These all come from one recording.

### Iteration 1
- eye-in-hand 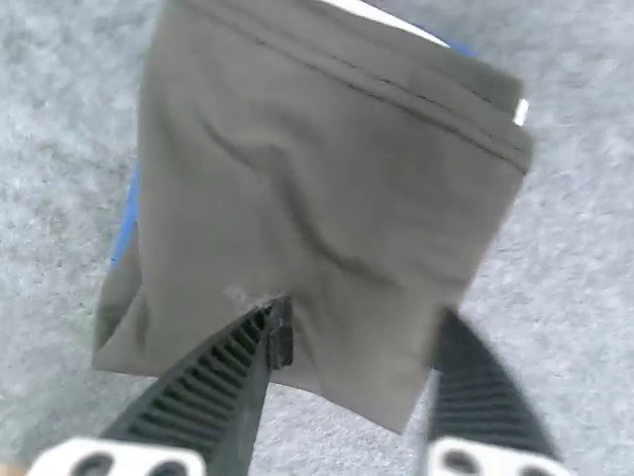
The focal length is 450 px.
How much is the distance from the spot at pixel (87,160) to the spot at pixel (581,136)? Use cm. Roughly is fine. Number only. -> 29
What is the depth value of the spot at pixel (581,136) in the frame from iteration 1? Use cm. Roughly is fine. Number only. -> 28

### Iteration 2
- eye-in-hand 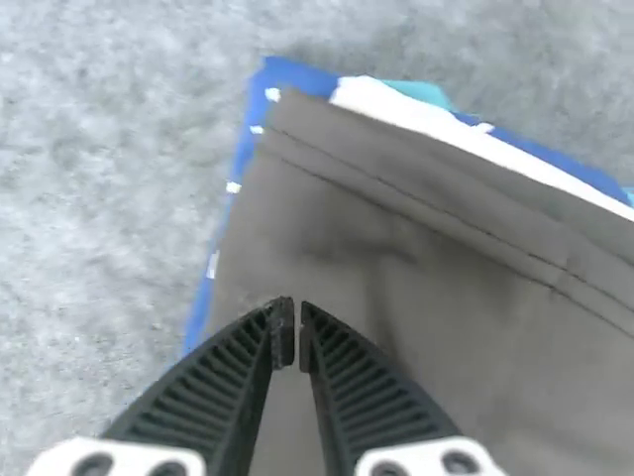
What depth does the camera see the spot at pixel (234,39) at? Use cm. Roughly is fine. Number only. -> 18

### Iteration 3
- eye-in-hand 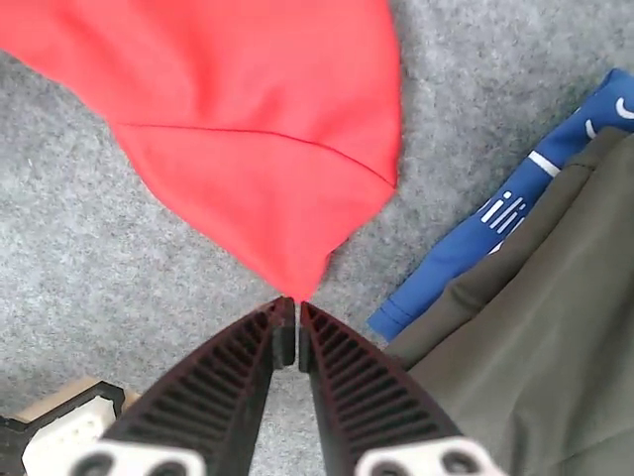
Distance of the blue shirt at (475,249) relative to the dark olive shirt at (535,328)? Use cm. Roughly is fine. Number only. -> 4
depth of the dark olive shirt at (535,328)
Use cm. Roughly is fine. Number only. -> 19
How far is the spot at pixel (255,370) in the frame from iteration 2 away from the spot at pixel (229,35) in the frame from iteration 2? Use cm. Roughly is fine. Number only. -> 13
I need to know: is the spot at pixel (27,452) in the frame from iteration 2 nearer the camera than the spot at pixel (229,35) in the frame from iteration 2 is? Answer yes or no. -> No
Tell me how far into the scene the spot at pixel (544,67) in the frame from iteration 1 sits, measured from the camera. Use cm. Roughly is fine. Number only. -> 27
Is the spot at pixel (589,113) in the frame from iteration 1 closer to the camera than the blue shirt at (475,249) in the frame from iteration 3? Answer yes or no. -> No
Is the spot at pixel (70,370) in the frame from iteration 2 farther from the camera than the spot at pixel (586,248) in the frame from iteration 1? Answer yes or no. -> No
